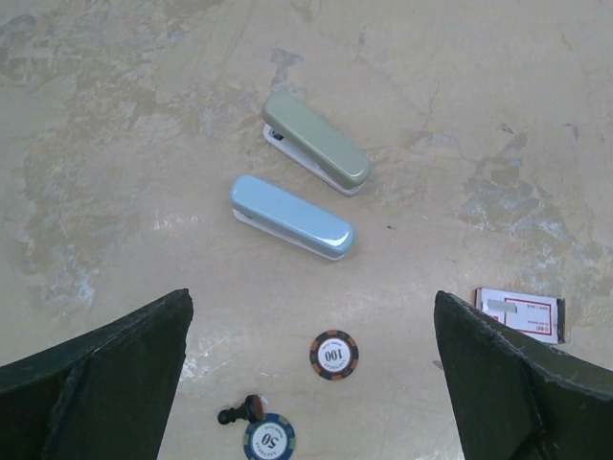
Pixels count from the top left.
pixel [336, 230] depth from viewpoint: 0.326 metres
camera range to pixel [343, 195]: 0.375 metres
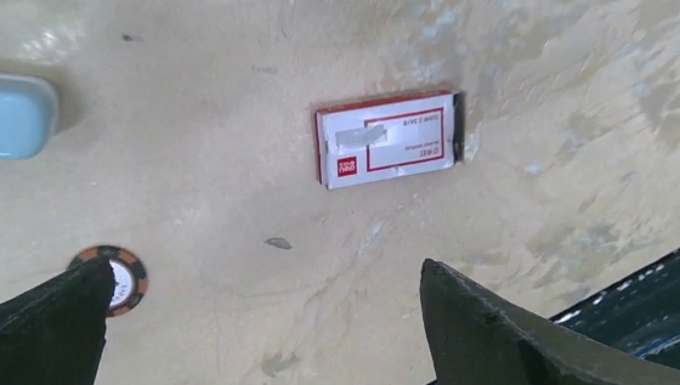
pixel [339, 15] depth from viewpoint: 0.245 metres
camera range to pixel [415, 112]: 0.261 metres
